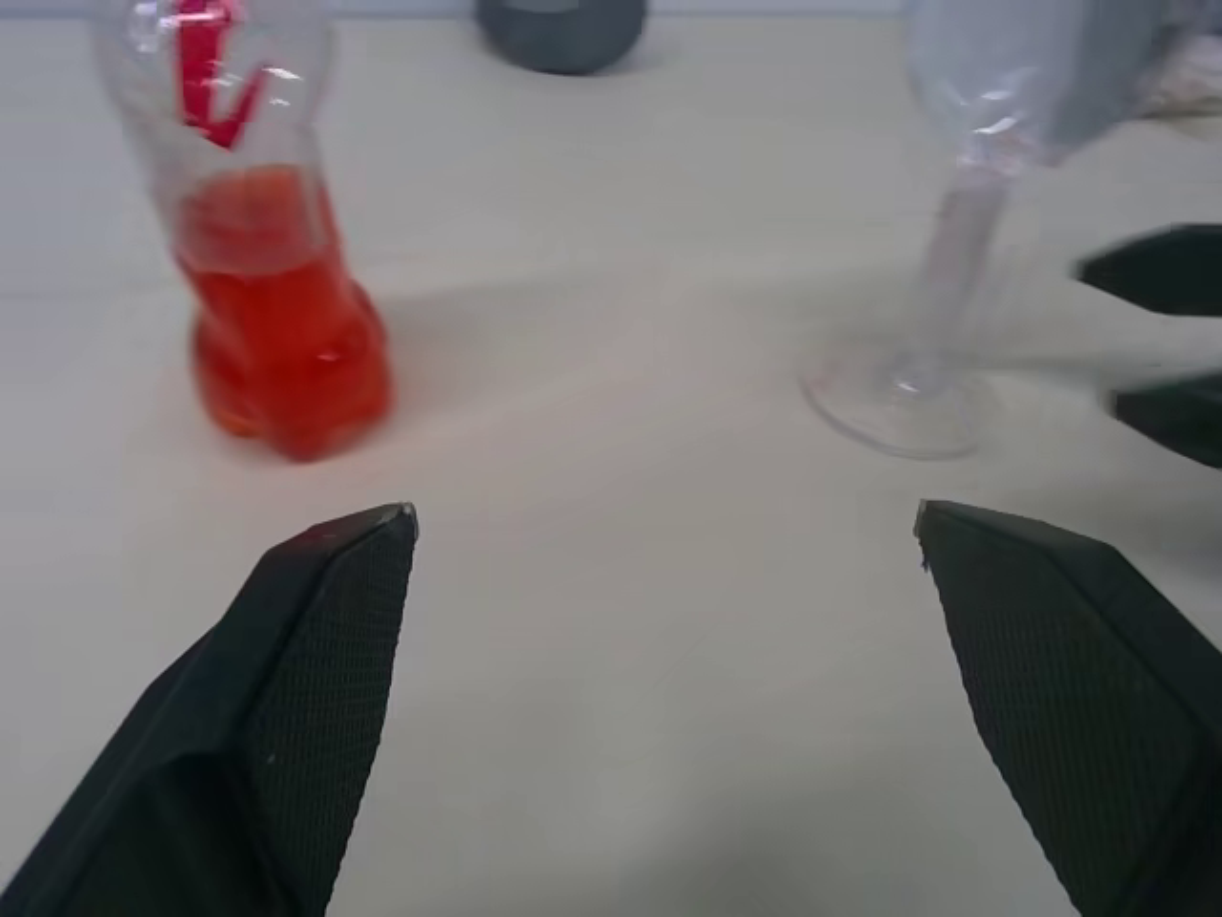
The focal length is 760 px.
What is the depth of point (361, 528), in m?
0.087
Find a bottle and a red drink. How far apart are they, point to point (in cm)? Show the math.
Bottle: at (214, 81), depth: about 16.9 cm
Red drink: at (291, 339), depth: about 21.3 cm
Difference in the image plane: about 5.2 cm
Depth difference = 21.3 - 16.9 = 4.4 cm
Straight-line distance = sqrt(difference in the image plane^2 + depth difference^2) = sqrt(5.2^2 + 4.4^2) = 6.8 cm
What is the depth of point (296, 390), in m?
0.221
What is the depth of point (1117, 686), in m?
0.065
